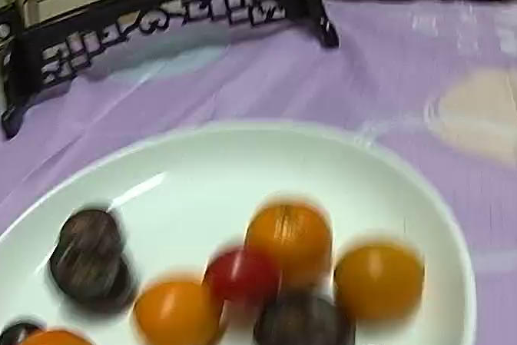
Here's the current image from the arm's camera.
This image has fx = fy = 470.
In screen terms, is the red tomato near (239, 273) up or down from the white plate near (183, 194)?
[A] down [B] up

A

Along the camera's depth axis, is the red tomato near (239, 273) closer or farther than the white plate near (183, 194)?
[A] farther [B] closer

B

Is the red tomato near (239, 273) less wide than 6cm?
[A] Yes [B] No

A

